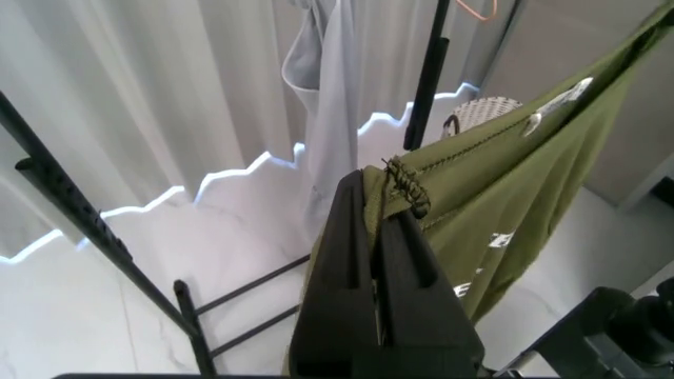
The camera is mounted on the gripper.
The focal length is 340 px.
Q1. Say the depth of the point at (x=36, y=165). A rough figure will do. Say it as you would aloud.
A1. Four hundred thirty-five millimetres

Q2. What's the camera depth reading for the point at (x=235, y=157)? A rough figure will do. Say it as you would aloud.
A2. One thousand three hundred fifty-five millimetres

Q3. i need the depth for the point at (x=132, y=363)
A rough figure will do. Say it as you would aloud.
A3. Nine hundred thirty-nine millimetres

